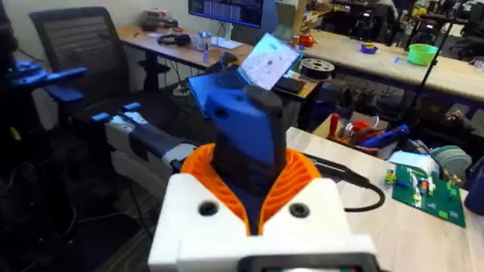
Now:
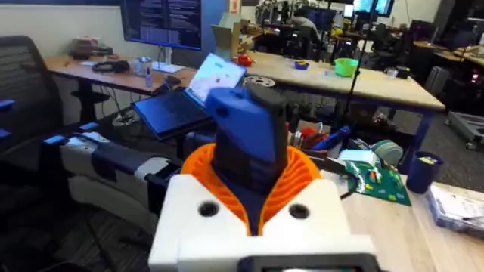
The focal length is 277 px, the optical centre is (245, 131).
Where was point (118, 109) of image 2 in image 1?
[179, 80]
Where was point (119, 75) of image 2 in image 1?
[180, 49]
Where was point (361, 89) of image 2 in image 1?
[436, 82]
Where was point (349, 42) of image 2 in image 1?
[430, 26]
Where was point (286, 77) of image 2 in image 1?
[349, 61]
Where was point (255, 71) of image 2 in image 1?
[316, 52]
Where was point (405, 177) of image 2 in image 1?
[466, 193]
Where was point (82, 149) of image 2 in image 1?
[122, 128]
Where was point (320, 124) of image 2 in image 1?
[376, 118]
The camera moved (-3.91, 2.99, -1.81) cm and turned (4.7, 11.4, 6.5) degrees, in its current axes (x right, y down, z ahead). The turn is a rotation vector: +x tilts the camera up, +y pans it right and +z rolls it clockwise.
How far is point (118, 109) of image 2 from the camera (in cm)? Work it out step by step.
Match in image 1: (179, 80)
Lens distortion: small
With the camera's turn undone = (179, 80) rotated by (-4.7, -11.4, -6.5) degrees = (114, 112)
Disparity in x = 114 − 118 = -4 px, too small to triangulate
Estimated depth ≈ 298.5 cm
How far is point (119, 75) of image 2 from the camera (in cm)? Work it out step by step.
Match in image 1: (180, 49)
Lens distortion: small
With the camera's turn undone = (180, 49) rotated by (-4.7, -11.4, -6.5) degrees = (112, 80)
Disparity in x = 112 − 119 = -7 px, too small to triangulate
Estimated depth ≈ 182.8 cm
